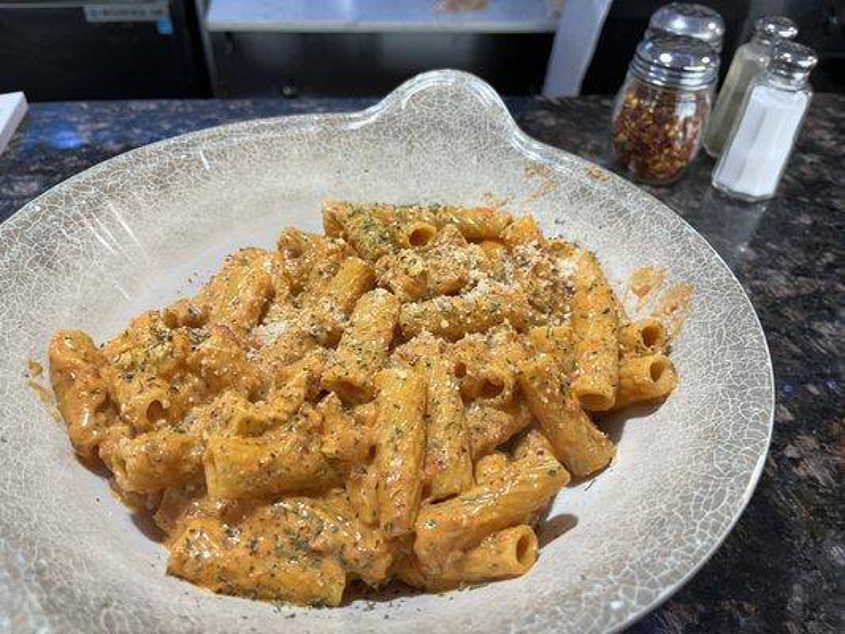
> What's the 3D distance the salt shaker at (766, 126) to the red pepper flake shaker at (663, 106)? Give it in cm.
Close to 6.4 centimeters.
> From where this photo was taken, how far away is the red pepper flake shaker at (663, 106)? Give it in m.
I'd estimate 0.723 meters.
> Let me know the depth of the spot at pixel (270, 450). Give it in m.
That's 0.519 meters.
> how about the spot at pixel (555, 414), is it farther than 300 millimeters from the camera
Yes
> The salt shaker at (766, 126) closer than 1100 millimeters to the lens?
Yes
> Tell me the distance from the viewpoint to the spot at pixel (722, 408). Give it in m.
Approximately 0.546 meters.
